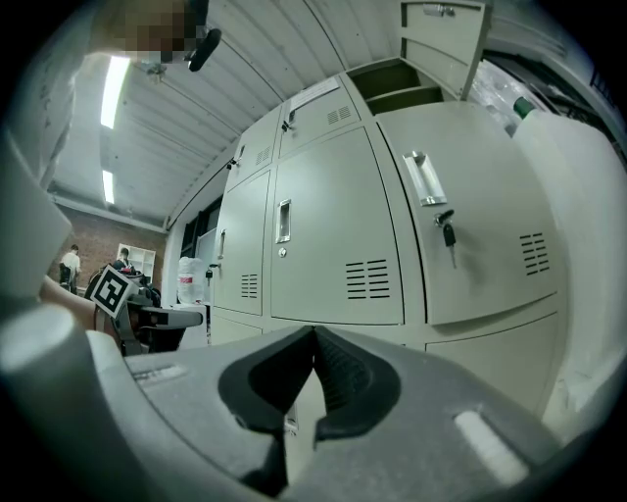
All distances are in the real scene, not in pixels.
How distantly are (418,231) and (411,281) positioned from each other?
7.6cm

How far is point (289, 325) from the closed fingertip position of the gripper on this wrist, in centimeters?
20.7

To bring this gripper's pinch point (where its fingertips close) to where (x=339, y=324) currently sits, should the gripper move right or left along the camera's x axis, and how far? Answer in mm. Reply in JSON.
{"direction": "right", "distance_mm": 50}

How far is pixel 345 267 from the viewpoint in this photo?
25.3cm

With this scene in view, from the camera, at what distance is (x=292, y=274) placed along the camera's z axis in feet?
0.999

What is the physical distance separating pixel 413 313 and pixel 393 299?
1.47 inches

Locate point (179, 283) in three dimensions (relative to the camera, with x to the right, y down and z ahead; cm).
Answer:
(-137.5, 32.9, 118.4)

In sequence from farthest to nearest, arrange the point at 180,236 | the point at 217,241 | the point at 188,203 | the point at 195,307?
the point at 180,236, the point at 188,203, the point at 195,307, the point at 217,241

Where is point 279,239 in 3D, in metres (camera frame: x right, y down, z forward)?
(-0.082, -0.028, 0.341)

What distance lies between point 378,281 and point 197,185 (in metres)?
3.331

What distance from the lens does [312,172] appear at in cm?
33.5

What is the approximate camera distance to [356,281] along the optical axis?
0.783ft

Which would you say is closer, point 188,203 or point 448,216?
point 448,216

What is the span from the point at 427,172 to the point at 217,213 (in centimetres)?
315.2

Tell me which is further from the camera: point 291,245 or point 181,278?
point 181,278

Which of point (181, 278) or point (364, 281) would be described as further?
point (181, 278)

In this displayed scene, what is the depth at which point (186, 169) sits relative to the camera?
1885 millimetres

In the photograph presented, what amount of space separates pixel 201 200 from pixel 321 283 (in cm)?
334.4

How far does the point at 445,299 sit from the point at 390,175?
0.226 meters

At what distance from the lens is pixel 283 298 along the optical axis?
0.997ft

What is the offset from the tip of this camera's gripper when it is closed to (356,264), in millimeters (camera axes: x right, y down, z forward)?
(77, -32, 138)

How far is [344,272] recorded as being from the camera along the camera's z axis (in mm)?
252

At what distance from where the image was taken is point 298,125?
1.366 ft

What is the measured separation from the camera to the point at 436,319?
6.10 inches

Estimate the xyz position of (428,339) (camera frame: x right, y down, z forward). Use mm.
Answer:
(167, 129, 166)

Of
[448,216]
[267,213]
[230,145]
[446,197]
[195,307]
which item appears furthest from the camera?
[230,145]

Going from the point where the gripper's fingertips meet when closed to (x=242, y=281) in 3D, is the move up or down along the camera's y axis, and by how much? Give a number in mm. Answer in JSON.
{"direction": "down", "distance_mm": 31}
